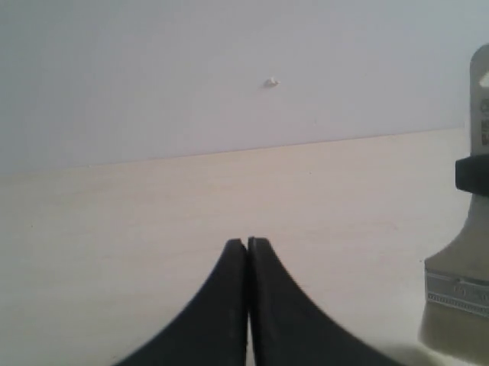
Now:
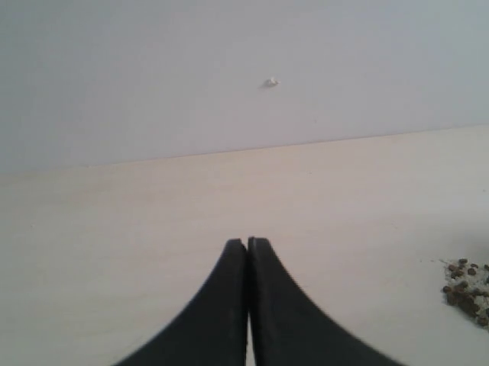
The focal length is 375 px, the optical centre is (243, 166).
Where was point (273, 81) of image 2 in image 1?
[273, 81]
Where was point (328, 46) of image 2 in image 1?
[328, 47]
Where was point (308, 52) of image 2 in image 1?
[308, 53]
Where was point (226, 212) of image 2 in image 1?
[226, 212]
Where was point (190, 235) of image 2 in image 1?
[190, 235]
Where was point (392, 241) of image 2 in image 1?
[391, 242]
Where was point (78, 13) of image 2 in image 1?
[78, 12]
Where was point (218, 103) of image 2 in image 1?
[218, 103]
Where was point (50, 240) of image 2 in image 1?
[50, 239]
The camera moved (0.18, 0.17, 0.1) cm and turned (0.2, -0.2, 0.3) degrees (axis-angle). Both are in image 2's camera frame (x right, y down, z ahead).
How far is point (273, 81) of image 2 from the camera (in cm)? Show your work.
Same point in image 1: (273, 81)
Lens distortion: small
With the camera's turn undone = (273, 81) rotated by (-0.2, 0.2, -0.3) degrees = (274, 82)
Disparity in x = 274 - 273 = 1 px, too small to triangulate
Depth ≈ 66.5 cm
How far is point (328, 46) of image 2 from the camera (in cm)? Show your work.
Same point in image 1: (328, 47)
Lens distortion: small
With the camera's turn undone = (328, 47) rotated by (-0.2, 0.2, -0.3) degrees = (329, 48)
Disparity in y = 48 - 46 = 2 px, too small to triangulate
Depth ≈ 64.6 cm
